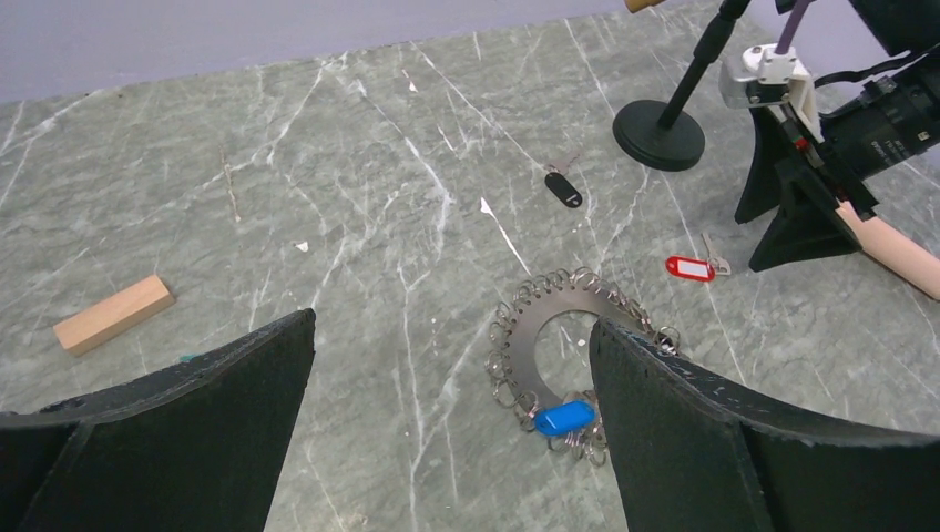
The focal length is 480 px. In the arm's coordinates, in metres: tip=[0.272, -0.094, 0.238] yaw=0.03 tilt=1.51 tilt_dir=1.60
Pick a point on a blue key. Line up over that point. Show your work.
Blue key: at (565, 417)
Where the gripper would land: (419, 481)
Error right in the image ≈ 0.104 m
Error up in the image ≈ 0.045 m
Image right, in the arm's axes = (cos(yaw), sin(yaw)) = (cos(0.03), sin(0.03)) = (1.000, 0.030)
Image up, in the arm's axes = (-sin(yaw), cos(yaw)) = (-0.030, 1.000)
Move = error right × image right + error up × image up = 0.104 × (1.000, 0.030) + 0.045 × (-0.030, 1.000) = (0.103, 0.048) m
Target = tip + move = (0.272, -0.094) + (0.103, 0.048) = (0.375, -0.046) m
Length of the move = √(0.103² + 0.048²) = 0.114 m
Lined up already (within 0.02 m)? 0.114 ≥ 0.02, so no
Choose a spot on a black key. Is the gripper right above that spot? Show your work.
Black key: at (563, 188)
Where the gripper would land: (419, 481)
Error right in the image ≈ 0.130 m
Error up in the image ≈ 0.290 m
Image right, in the arm's axes = (cos(yaw), sin(yaw)) = (cos(0.03), sin(0.03)) = (1.000, 0.030)
Image up, in the arm's axes = (-sin(yaw), cos(yaw)) = (-0.030, 1.000)
Move = error right × image right + error up × image up = 0.130 × (1.000, 0.030) + 0.290 × (-0.030, 1.000) = (0.121, 0.294) m
Target = tip + move = (0.272, -0.094) + (0.121, 0.294) = (0.393, 0.200) m
Length of the move = √(0.121² + 0.294²) = 0.318 m
Lined up (within 0.02 m)? 0.318 ≥ 0.02, so no
